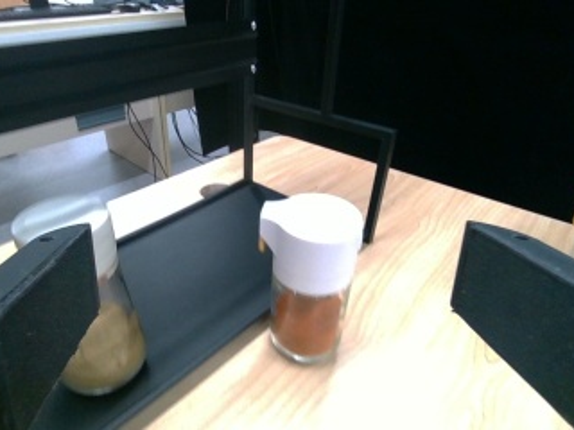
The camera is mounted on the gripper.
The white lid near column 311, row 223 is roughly 61 millimetres across.
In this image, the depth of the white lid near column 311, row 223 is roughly 259 millimetres.
